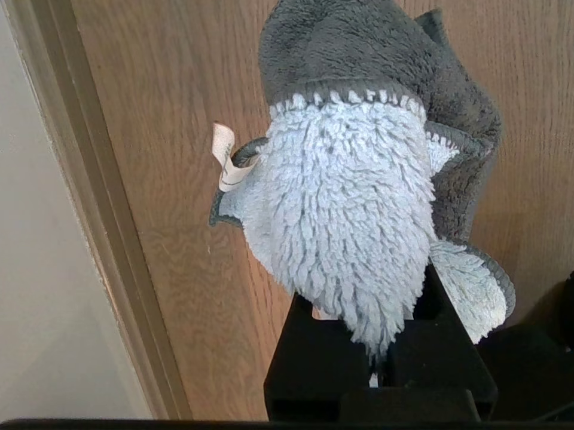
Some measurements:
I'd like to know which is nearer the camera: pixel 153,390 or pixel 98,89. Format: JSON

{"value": "pixel 98,89"}

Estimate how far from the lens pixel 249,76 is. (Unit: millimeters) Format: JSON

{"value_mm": 414}

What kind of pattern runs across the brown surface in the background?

Wood grain.

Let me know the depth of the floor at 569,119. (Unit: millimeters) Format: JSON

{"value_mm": 406}

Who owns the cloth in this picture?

Can't tell from the photo.

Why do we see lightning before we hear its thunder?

Light travels much faster than sound, so the flash reaches us first.

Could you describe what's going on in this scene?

A black gripper is holding a fluffy cloth that is pale blue on one side and dark grey on the other, with a small tag at its edge. Behind it is a brown wood-grain surface, with a strip of trim and a pale area along the left.

